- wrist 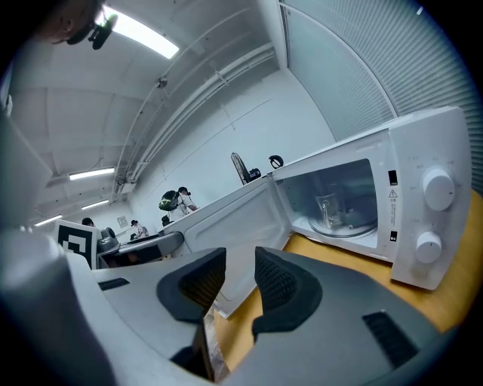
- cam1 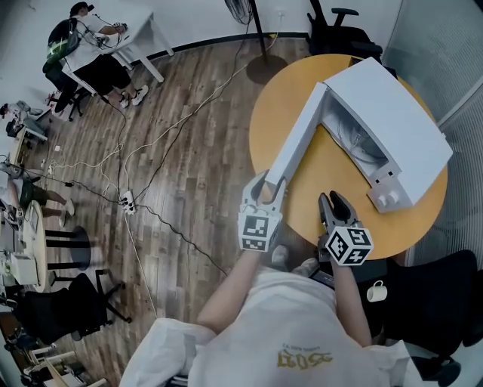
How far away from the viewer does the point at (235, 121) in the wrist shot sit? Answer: 6.5 feet.
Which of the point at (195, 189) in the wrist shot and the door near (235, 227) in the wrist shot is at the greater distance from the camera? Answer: The point at (195, 189) in the wrist shot.
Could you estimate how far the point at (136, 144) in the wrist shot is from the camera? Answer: 8.0 feet.
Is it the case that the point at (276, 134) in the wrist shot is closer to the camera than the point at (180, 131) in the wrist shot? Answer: Yes.
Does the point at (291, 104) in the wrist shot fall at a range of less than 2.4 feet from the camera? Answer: No.
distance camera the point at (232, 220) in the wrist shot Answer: 0.8 feet.
